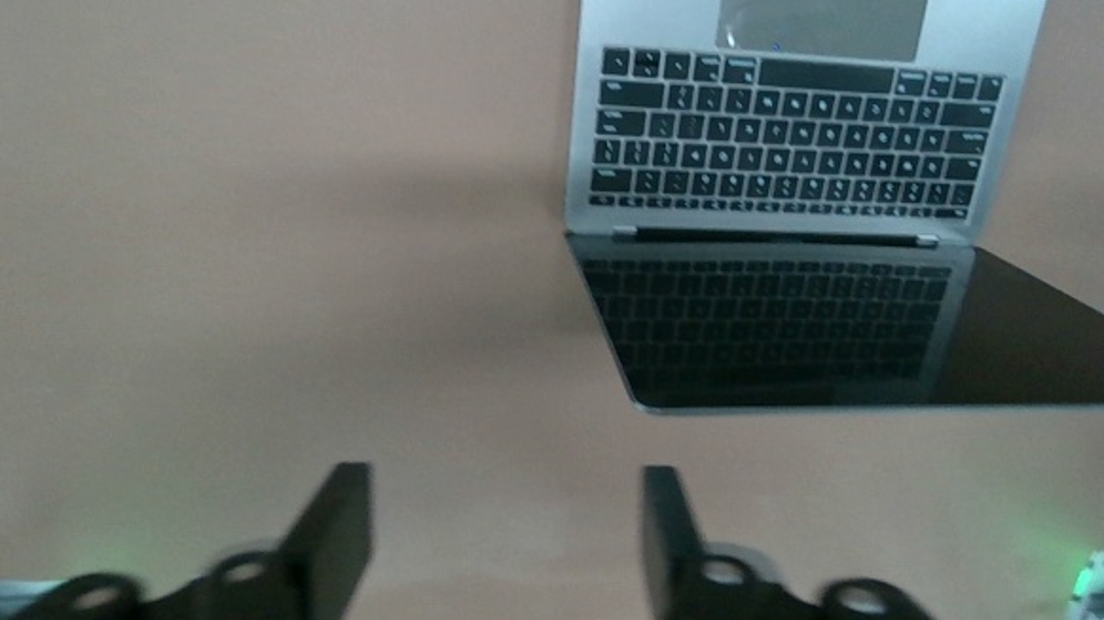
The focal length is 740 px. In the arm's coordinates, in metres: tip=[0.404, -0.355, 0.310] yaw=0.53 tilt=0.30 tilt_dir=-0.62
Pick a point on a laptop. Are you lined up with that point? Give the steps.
Laptop: at (801, 71)
Going straight down, the gripper lands at: (469, 147)
Offset right in the image ≈ 0.210 m
Offset up in the image ≈ 0.039 m
Image right, in the arm's axes = (cos(yaw), sin(yaw)) = (cos(0.53), sin(0.53)) = (0.863, 0.506)
Image up, in the arm's axes = (-sin(yaw), cos(yaw)) = (-0.506, 0.863)
Move = offset right × image right + offset up × image up = 0.210 × (0.863, 0.506) + 0.039 × (-0.506, 0.863) = (0.161, 0.140) m
Goal = tip + move = (0.404, -0.355) + (0.161, 0.140) = (0.565, -0.215) m
Distance to move = √(0.161² + 0.140²) = 0.213 m
Lined up (within 0.02 m)? 0.213 ≥ 0.02, so no
